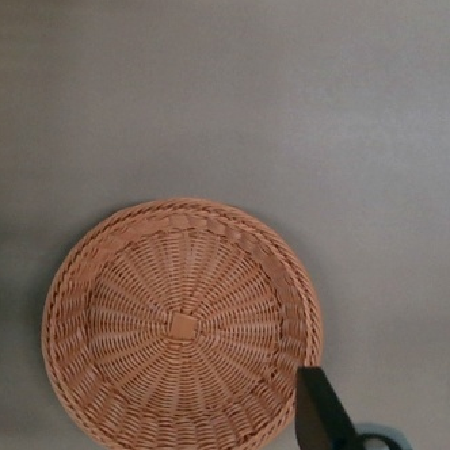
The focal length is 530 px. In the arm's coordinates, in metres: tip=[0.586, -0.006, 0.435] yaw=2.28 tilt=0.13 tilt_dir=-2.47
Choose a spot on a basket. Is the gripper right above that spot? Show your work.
Basket: at (183, 332)
Going straight down, the gripper lands at: (200, 230)
Gap right in the image ~ -0.022 m
Gap up in the image ~ -0.116 m
Image right, in the arm's axes = (cos(yaw), sin(yaw)) = (cos(2.28), sin(2.28)) = (-0.651, 0.759)
Image up, in the arm's axes = (-sin(yaw), cos(yaw)) = (-0.759, -0.651)
Move = gap right * image right + gap up * image up = -0.022 * (-0.651, 0.759) + (-0.116) * (-0.759, -0.651) = (0.102, 0.059) m
Target = tip + move = (0.586, -0.006) + (0.102, 0.059) = (0.688, 0.053) m
Distance to move = sqrt(0.102**2 + 0.059**2) = 0.118 m
Lined up (within 0.02 m)? 0.118 >= 0.02, so no
